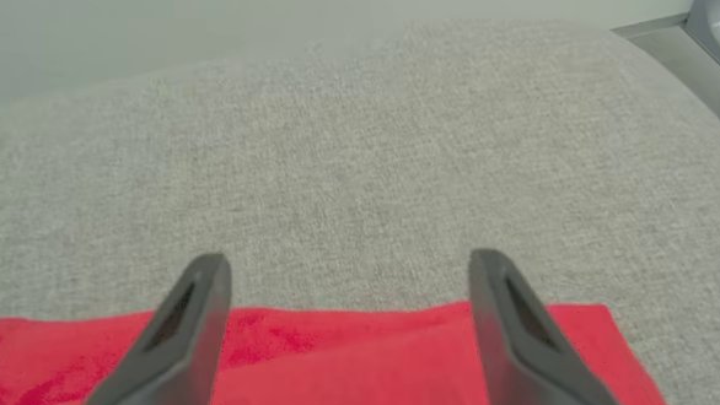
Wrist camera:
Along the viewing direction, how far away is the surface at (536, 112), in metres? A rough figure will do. 0.26
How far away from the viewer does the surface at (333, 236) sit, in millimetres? 213
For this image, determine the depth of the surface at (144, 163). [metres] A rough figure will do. 0.24
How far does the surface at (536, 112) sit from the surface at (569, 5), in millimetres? 529
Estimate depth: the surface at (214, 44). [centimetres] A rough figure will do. 63
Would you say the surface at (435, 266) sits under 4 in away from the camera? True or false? False.
